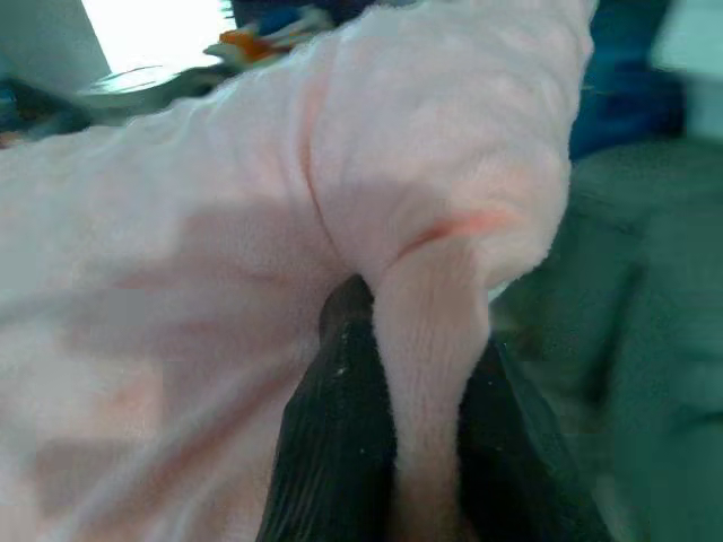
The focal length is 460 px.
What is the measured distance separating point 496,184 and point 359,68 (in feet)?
0.165

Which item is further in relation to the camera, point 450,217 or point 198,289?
point 198,289

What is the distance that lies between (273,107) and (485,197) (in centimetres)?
6.6

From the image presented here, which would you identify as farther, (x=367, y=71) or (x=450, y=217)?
(x=367, y=71)

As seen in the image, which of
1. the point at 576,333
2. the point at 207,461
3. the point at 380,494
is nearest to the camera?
the point at 380,494

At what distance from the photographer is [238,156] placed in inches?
4.49

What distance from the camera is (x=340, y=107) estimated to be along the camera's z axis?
104 mm

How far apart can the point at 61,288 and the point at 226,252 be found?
0.046m

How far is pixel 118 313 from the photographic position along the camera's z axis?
0.108 metres

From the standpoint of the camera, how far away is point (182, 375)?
0.098 meters

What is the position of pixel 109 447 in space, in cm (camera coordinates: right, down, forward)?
(-5.1, 3.6, 9.2)

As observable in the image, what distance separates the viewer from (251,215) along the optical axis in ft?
0.357

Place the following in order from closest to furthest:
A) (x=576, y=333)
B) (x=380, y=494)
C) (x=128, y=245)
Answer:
(x=380, y=494), (x=128, y=245), (x=576, y=333)

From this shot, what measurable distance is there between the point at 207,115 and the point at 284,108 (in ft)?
0.085

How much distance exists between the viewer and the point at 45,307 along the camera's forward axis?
0.114 meters

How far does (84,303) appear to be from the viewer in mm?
112

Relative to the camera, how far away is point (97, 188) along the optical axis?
12.5 centimetres

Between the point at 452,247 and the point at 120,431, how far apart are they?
0.254 ft

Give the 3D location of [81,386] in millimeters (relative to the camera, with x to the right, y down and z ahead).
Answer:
(-62, 25, 100)

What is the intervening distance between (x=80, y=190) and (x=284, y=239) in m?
0.067

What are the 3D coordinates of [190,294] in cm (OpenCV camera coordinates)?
(-4.1, 0.5, 10.8)

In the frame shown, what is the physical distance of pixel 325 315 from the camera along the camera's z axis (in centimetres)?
8.9

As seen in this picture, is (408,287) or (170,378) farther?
(170,378)
